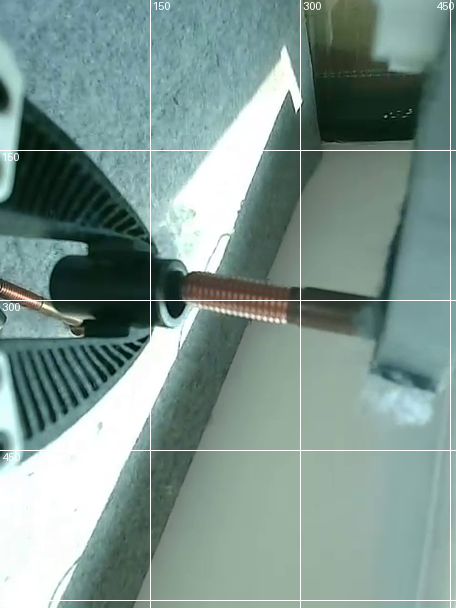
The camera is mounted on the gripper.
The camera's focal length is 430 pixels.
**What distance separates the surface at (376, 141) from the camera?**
around 72.4 cm

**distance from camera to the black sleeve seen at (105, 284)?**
around 11.6 cm

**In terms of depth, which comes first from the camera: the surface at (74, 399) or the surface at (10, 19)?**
the surface at (74, 399)

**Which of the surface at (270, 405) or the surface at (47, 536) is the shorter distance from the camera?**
the surface at (47, 536)

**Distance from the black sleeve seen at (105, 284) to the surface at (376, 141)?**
around 71.7 cm

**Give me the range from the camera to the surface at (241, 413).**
around 50.2 cm

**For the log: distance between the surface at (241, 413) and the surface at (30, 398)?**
around 43.7 cm

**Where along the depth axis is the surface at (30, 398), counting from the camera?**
around 8.2 cm

